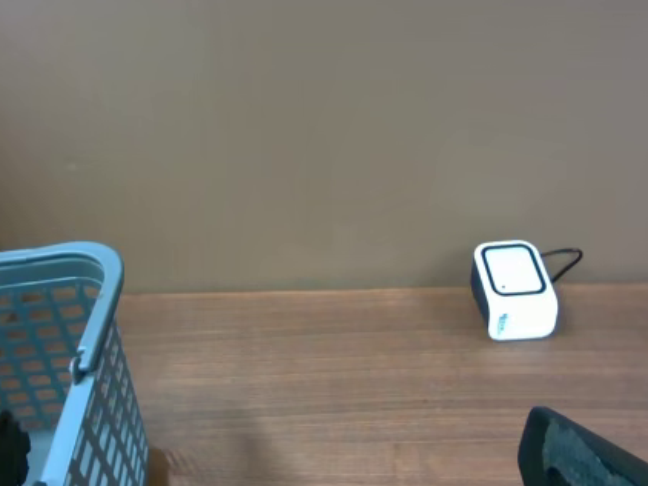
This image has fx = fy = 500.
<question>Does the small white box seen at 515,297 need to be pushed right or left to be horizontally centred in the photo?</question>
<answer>left</answer>
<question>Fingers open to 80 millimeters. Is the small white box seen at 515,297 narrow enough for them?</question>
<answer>no</answer>
